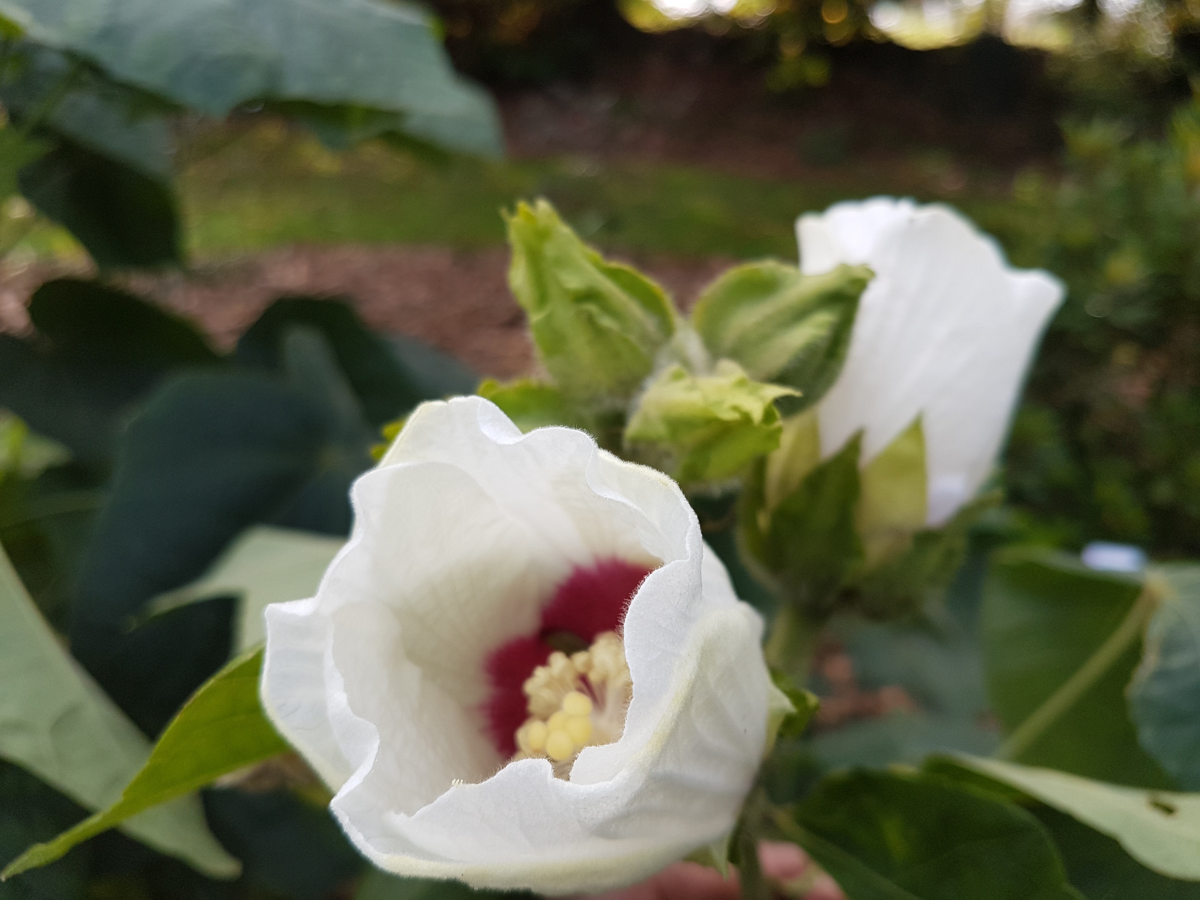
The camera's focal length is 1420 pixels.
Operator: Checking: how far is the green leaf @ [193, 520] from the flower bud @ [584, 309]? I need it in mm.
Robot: 139
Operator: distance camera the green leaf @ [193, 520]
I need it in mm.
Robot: 317
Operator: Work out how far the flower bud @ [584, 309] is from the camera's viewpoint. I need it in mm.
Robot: 215
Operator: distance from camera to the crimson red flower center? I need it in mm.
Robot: 229
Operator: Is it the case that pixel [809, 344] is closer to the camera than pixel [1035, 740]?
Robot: Yes.
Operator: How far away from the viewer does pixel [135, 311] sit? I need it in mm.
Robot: 354
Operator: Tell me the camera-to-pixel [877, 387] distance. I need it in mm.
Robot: 238
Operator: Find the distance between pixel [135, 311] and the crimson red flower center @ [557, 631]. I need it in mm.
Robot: 178
